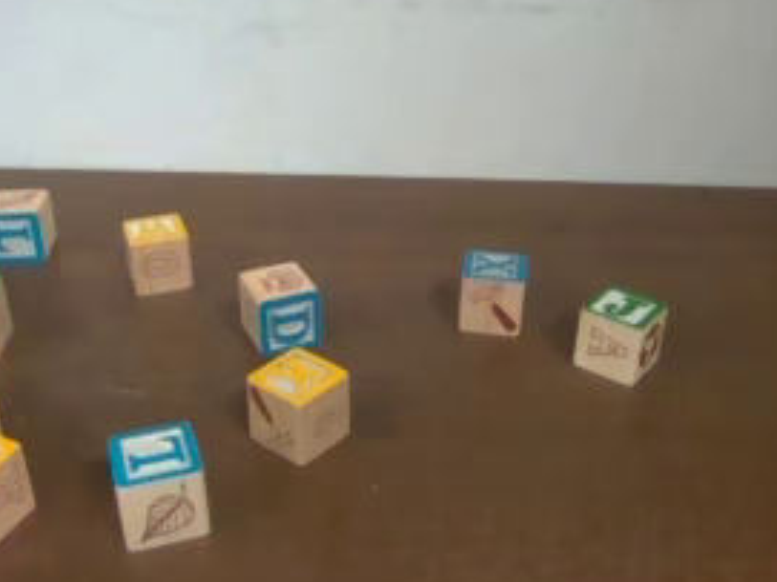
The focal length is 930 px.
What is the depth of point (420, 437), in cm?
39.0
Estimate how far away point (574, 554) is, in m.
0.334
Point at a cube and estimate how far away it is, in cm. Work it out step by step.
Pixel: (296, 385)
Endpoints: (298, 351), (298, 463)
Span in the image = 463 - 351 = 112 px
Real span ≈ 4.5 cm
Depth = focal length * real span / span in the image = 930 * 4.5 / 112 = 37.4 cm
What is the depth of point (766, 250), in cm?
54.3
